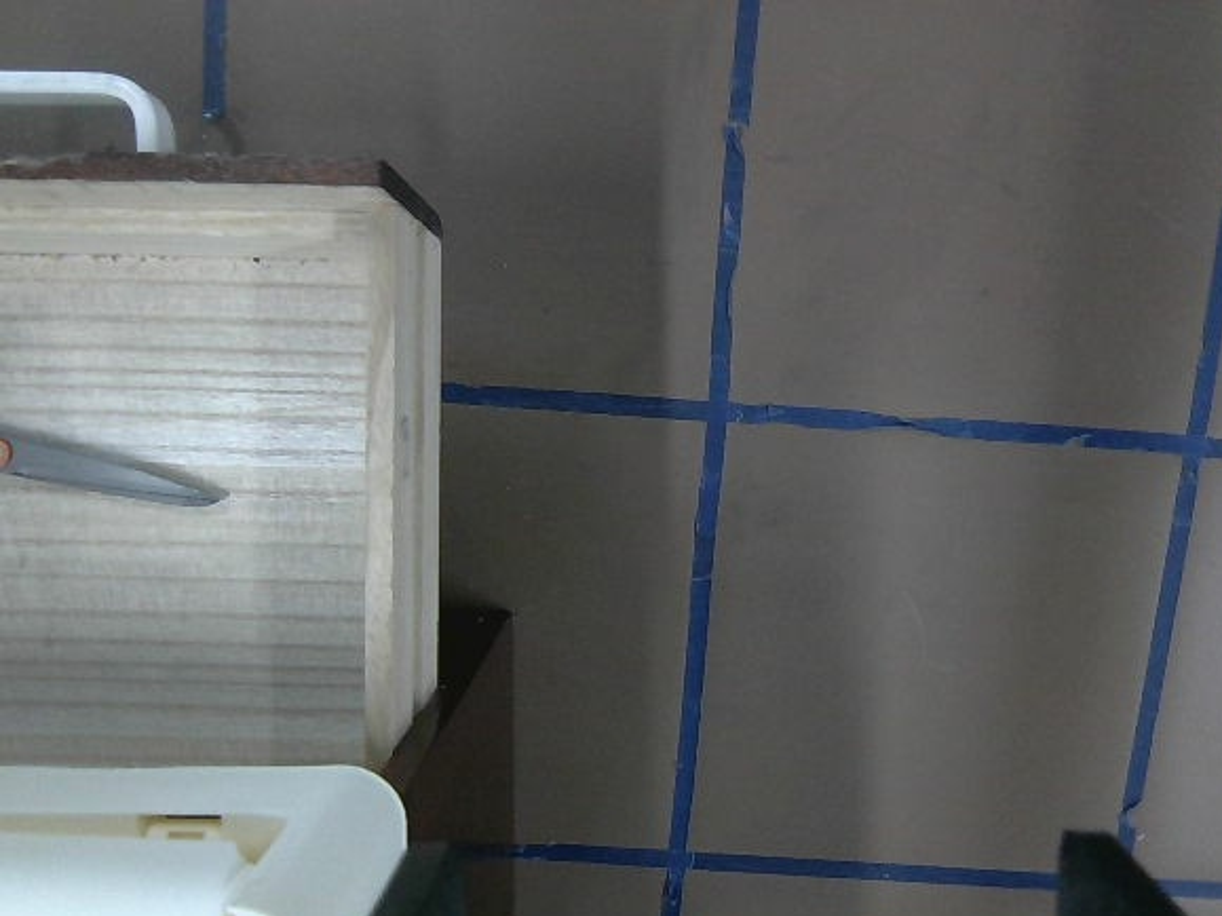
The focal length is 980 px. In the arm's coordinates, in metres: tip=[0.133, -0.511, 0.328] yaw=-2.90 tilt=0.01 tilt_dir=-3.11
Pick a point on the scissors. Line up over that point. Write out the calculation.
Scissors: pixel (34, 459)
Going straight down, the gripper lands at: (697, 546)
Offset right in the picture: about -0.247 m
Offset up in the picture: about 0.059 m
Picture right, in the arm's axes = (cos(yaw), sin(yaw)) = (cos(-2.90), sin(-2.90)) = (-0.971, -0.239)
Picture up, in the arm's axes = (-sin(yaw), cos(yaw)) = (0.239, -0.971)
Move = offset right * picture right + offset up * picture up = -0.247 * (-0.971, -0.239) + 0.059 * (0.239, -0.971) = (0.254, 0.002) m
Goal = tip + move = (0.133, -0.511) + (0.254, 0.002) = (0.387, -0.509) m
Length of the move = sqrt(0.254^2 + 0.002^2) = 0.254 m
Lined up to begin with (within 0.02 m)? 0.254 >= 0.02, so no
